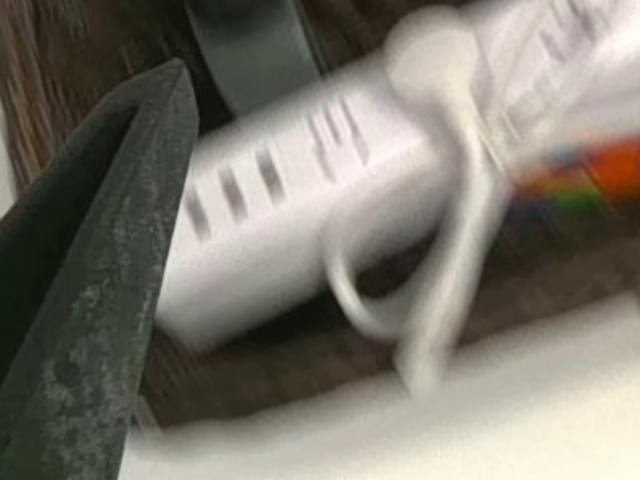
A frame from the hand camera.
**Question:** What's the additional depth of the coloured cube at [584, 169] compared with the point at [508, 310] (m)?
**Answer:** around 0.074 m

**Question:** Find the depth of the point at [481, 153]. Report lengths in m.
**Answer:** around 0.355 m

**Question:** Distance between the coloured cube at [584, 169] and the point at [220, 408] please
Report lengths in m.
**Answer:** around 0.167 m

**Question:** Compare the depth of the point at [378, 401] and the point at [624, 279]; which is closer to the camera?
**Answer:** the point at [624, 279]

**Question:** Which of the point at [132, 475] and the point at [220, 408] is at the greater distance from the camera?
**Answer:** the point at [132, 475]

**Question:** What's the z-distance of the point at [410, 45] from the camera (m)?
**Answer:** around 0.363 m

**Question:** I'd like to know the distance between the point at [410, 45] and the point at [378, 401]. Report lengths in m.
**Answer:** around 0.145 m

